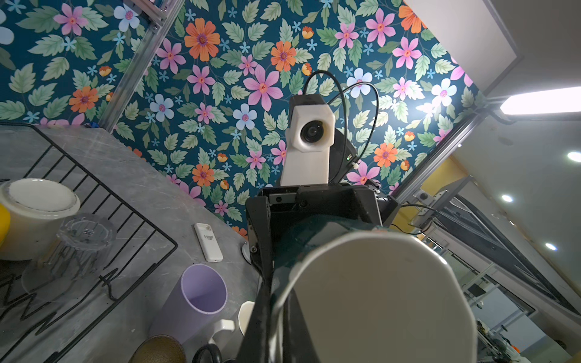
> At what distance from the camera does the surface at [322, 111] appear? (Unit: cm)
16.7
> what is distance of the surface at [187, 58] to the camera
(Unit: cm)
69.7
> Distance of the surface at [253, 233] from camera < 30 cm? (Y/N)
Y
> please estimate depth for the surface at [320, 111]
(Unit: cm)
16.6
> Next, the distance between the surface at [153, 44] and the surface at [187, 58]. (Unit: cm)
10.5
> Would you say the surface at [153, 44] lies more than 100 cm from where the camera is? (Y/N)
N
